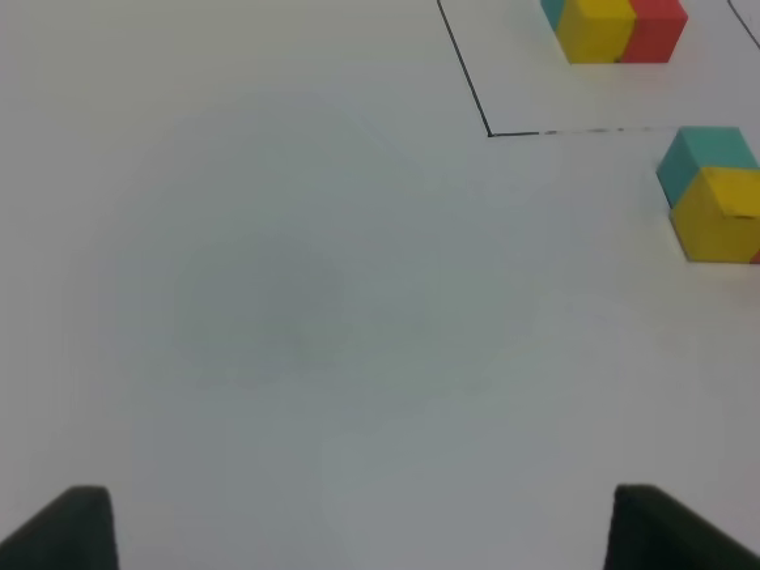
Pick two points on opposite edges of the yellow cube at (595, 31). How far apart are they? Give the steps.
True size ≈ 5.3 cm
Endpoints: (556, 31), (632, 31)
Size in the image = 632 - 556 = 76 px
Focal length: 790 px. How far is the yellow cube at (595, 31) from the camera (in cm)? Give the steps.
Distance = focal length · true size / size in the image = 790 · 5.3 / 76 = 55.1 cm
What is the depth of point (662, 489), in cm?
37.7
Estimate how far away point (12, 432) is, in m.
0.374
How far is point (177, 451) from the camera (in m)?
0.373
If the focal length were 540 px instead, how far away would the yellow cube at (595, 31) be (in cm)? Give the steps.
Distance = focal length · true size / size in the image = 540 · 5.3 / 76 = 37.7 cm
